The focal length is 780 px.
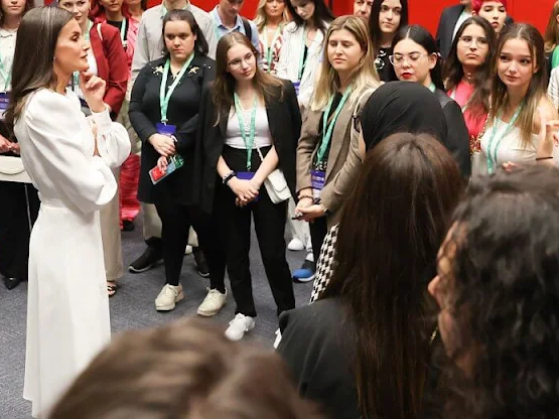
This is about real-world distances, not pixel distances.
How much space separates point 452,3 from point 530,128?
11.5ft

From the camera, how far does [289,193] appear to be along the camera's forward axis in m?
3.83

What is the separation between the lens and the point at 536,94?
3435 millimetres

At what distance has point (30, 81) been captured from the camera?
2868 millimetres

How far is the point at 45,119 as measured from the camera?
2778 mm

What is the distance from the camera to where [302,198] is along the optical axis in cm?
363

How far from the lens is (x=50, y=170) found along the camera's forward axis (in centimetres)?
283

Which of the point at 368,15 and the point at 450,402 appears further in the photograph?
the point at 368,15

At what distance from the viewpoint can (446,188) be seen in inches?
58.3

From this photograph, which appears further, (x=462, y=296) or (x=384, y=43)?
(x=384, y=43)

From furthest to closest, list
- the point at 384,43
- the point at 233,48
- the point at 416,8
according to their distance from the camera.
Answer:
1. the point at 416,8
2. the point at 384,43
3. the point at 233,48

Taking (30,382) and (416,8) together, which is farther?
(416,8)

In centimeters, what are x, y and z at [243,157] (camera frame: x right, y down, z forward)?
(-18, -25, 385)

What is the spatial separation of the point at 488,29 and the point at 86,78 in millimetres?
2005

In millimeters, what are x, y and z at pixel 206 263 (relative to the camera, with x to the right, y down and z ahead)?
(-418, 311, 4519)

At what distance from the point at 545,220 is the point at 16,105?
2334 millimetres

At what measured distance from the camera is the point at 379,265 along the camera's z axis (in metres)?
1.45

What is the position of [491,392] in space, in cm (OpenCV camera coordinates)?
(26, 23, 97)

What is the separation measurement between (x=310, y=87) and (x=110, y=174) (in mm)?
2046

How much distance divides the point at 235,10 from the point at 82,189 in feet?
8.73

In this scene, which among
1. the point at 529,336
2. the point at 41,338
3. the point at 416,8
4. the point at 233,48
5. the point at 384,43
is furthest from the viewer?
the point at 416,8

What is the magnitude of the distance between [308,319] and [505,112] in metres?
2.26

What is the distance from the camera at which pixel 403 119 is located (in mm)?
2732
